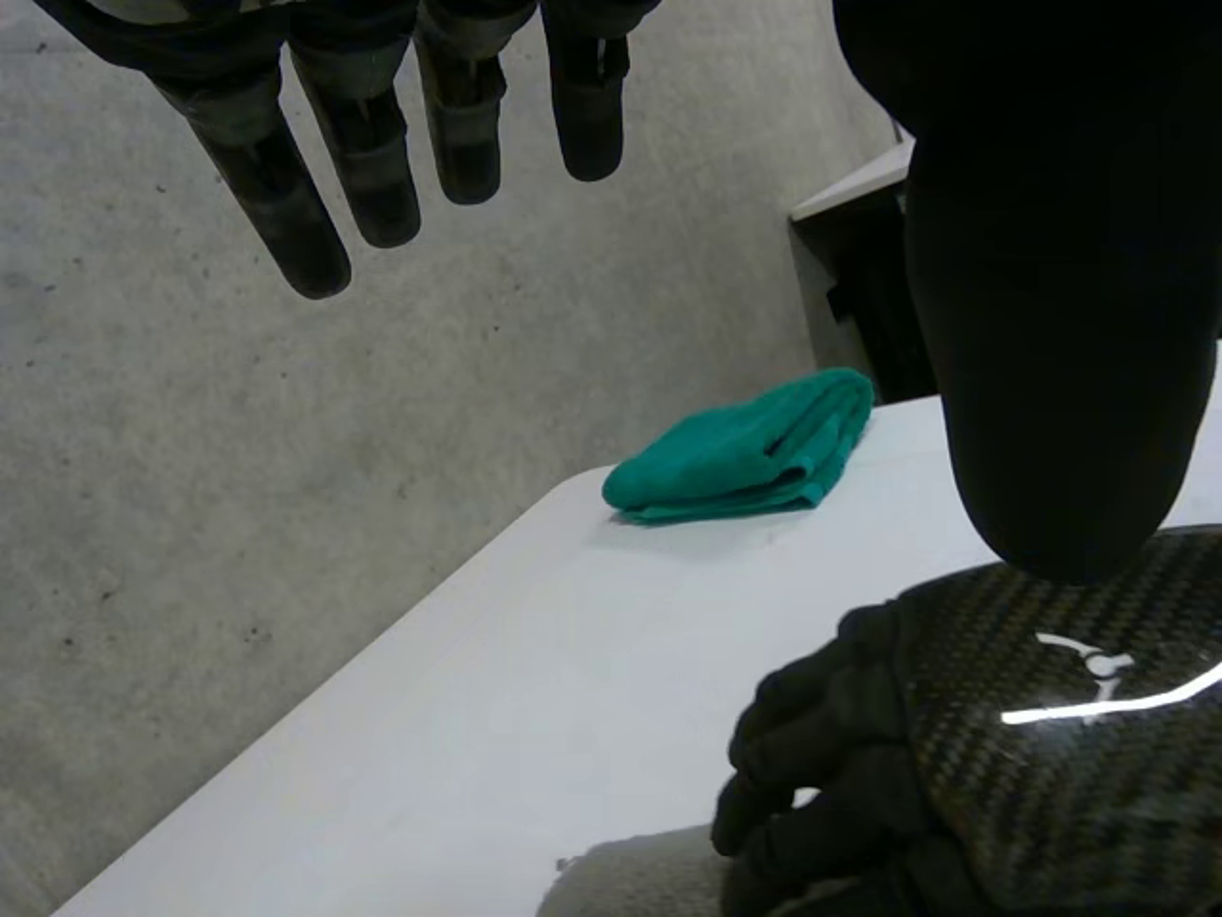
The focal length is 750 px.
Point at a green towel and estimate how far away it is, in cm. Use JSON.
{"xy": [747, 449], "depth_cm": 58.1}
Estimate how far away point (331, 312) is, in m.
0.749
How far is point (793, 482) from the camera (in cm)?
59.1
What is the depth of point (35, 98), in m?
0.577
